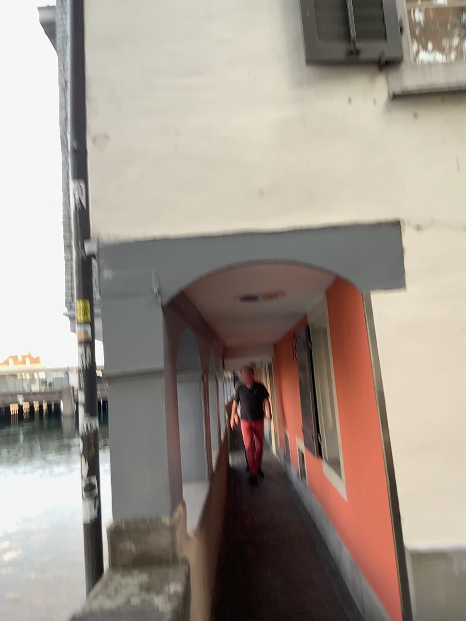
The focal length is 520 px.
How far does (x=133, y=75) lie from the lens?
9.59 ft

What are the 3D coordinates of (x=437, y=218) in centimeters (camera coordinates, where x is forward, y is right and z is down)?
(276, 108, -48)

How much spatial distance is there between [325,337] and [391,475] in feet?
7.10

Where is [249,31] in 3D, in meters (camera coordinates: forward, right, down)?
(2.93, 0.09, -1.57)

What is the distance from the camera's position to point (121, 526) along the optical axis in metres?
2.62

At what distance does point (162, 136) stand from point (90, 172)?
1.48 ft

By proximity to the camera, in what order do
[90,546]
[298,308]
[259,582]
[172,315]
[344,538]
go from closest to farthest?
[90,546] < [172,315] < [344,538] < [259,582] < [298,308]

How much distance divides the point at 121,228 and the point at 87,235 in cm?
19

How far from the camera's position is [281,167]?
284cm

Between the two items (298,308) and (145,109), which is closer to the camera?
(145,109)

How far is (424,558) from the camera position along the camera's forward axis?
8.27ft

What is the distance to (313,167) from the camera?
2.83 m

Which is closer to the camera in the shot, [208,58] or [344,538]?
[208,58]

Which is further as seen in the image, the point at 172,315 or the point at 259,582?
the point at 259,582

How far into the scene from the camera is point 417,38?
320 cm

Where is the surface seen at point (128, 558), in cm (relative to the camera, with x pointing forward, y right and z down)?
(250, -51, 120)

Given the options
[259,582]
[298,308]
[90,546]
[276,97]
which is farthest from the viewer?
[298,308]

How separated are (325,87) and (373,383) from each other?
1652mm

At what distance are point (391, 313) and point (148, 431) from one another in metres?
1.41

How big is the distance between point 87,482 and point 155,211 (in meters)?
1.50

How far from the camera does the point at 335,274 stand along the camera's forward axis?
2840 millimetres

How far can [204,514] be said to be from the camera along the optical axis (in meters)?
3.65

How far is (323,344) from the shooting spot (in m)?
4.75
